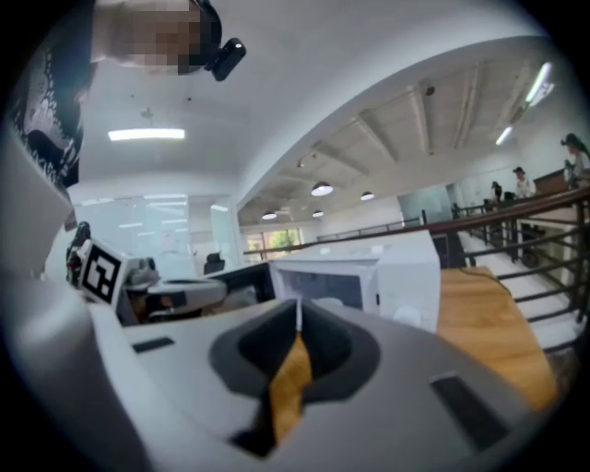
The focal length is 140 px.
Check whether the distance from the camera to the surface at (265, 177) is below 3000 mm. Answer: Yes
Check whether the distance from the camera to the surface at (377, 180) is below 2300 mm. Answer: No
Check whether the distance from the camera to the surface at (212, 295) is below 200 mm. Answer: Yes
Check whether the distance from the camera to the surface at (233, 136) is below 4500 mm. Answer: Yes
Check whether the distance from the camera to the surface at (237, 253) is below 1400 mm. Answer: No
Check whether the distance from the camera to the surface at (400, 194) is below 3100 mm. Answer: No
